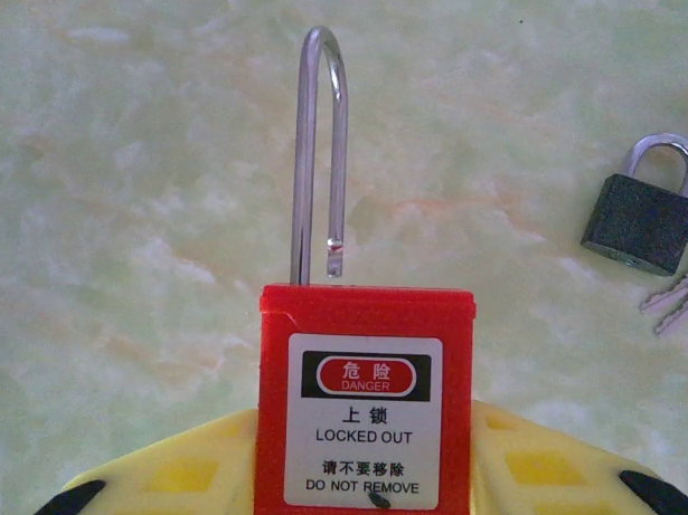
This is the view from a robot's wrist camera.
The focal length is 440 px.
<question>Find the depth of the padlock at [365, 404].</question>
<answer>0.07m</answer>
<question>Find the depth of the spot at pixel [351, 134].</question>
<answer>0.18m</answer>
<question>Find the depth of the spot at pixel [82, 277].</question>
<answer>0.19m</answer>
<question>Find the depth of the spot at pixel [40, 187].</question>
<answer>0.20m</answer>
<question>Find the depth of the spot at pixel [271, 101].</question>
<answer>0.19m</answer>
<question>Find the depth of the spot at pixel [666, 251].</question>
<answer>0.15m</answer>
